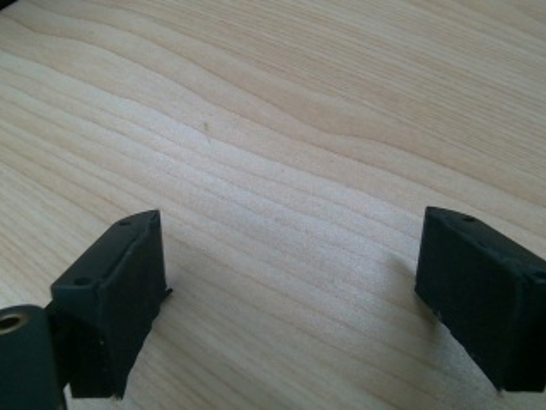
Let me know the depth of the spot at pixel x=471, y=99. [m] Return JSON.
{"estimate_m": 0.144}
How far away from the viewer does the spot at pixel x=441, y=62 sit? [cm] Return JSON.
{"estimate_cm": 15.4}
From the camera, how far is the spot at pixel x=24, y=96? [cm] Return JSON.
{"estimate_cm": 13.9}
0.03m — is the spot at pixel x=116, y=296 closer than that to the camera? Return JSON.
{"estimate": false}
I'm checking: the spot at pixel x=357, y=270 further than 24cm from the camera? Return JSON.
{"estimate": false}
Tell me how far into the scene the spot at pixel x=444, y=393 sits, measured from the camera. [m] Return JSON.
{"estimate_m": 0.094}
